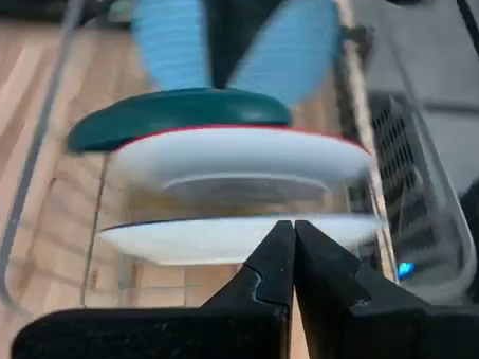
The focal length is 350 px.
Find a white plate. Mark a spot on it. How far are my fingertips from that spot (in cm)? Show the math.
Where the fingertips would meet: at (302, 238), depth: about 10.9 cm
White plate: at (253, 165), depth: about 22.6 cm
Ahead = object depth - fingertip depth = 22.6 - 10.9 = 11.7 cm
Right of the fingertips: about -2.1 cm
Down from the fingertips: about -2.8 cm
Distance = sqrt(ahead^2 + right^2 + down^2) = sqrt(11.7^2 + (-2.1)^2 + (-2.8)^2) = 12.2 cm
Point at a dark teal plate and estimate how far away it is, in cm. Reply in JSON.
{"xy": [154, 112], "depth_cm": 23.3}
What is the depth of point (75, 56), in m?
0.492
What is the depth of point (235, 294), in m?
0.063
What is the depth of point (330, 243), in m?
0.089
